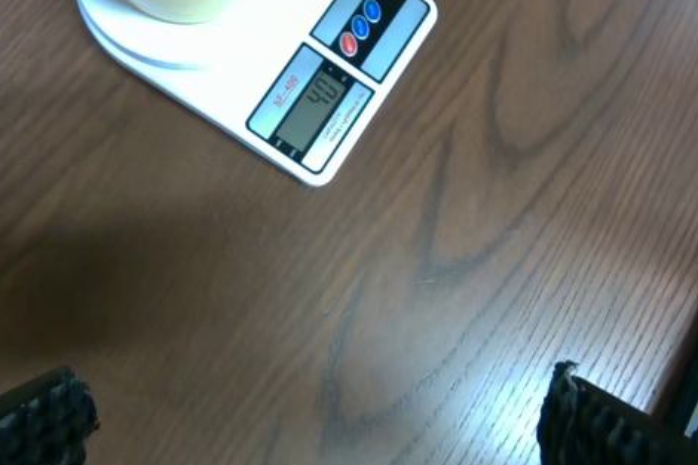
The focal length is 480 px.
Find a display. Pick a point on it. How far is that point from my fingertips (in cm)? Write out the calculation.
Where the fingertips would meet: at (315, 403), depth ≈ 9.5 cm
Display: at (321, 97), depth ≈ 30.3 cm
Forward = object depth - fingertip depth = 30.3 - 9.5 = 20.8 cm
Right of the fingertips ≈ 0.2 cm
Down from the fingertips ≈ -11.9 cm
Total distance = sqrt(forward^2 + right^2 + down^2) = sqrt(20.8^2 + 0.2^2 + (-11.9)^2) = 24.0 cm
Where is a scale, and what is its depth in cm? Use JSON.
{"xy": [284, 70], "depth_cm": 30.1}
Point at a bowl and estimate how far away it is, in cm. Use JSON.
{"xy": [186, 8], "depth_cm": 25.2}
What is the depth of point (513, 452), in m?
0.290
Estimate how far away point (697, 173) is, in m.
0.327
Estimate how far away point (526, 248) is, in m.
0.312
